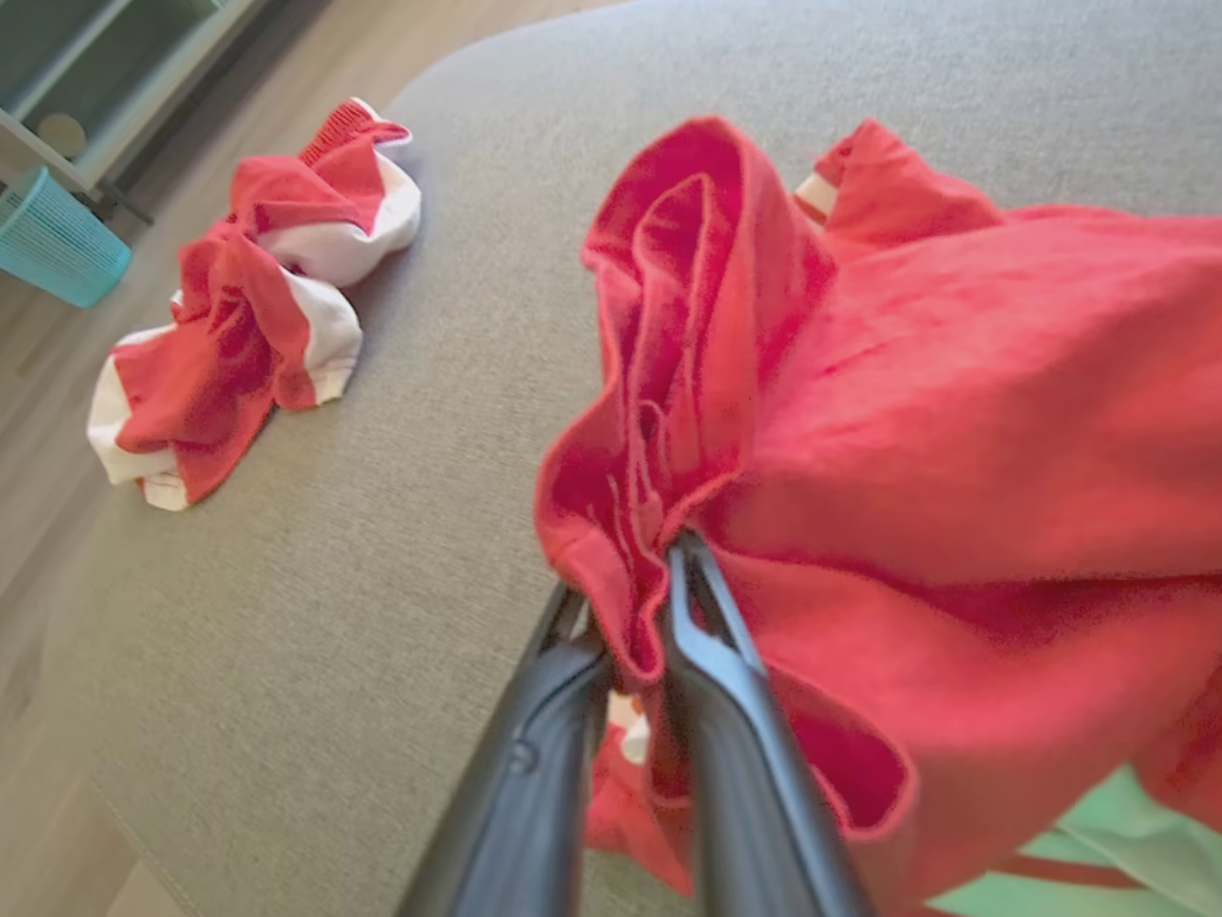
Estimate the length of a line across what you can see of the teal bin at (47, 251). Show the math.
Physical size ≈ 21.4 cm
Endpoints: (20, 279), (87, 210)
Size in pixels = √((87 - 20)² + (279 - 210)²) = 96 px
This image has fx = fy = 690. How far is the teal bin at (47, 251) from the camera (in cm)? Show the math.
Depth = focal length · physical size / size in pixels = 690 · 21.4 / 96 = 153.8 cm
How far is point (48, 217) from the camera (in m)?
1.468
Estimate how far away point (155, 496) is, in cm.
34.9
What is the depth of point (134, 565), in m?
0.342
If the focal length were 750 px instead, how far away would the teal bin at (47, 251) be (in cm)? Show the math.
Depth = focal length · physical size / size in pixels = 750 · 21.4 / 96 = 167.2 cm
